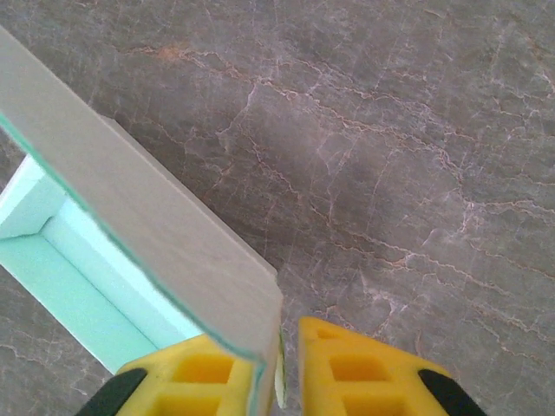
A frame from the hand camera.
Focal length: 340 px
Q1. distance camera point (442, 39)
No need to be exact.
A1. 189 mm

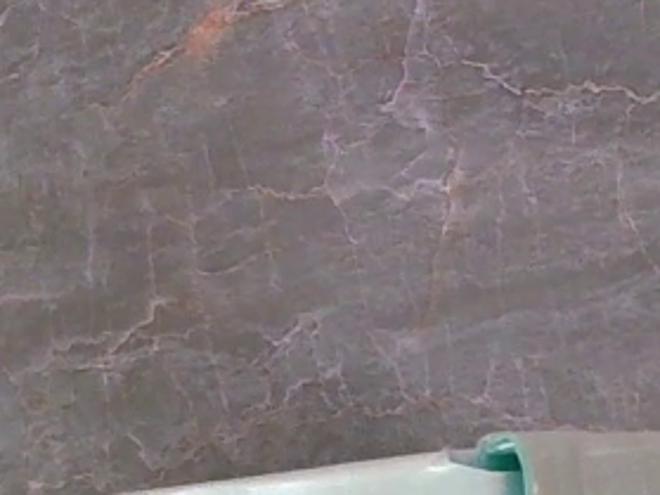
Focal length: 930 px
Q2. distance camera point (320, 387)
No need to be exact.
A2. 215 mm

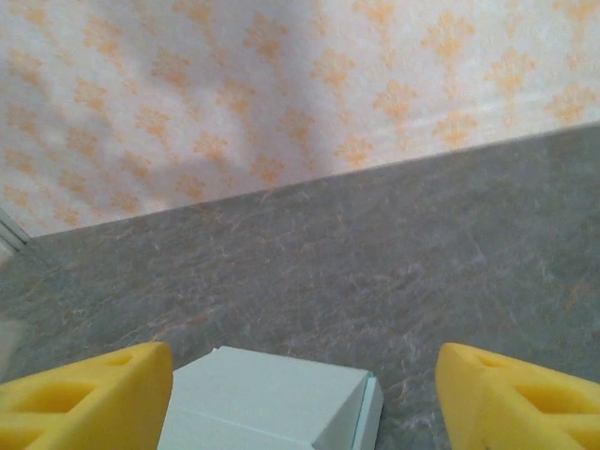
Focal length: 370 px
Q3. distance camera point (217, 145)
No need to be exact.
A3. 574 mm

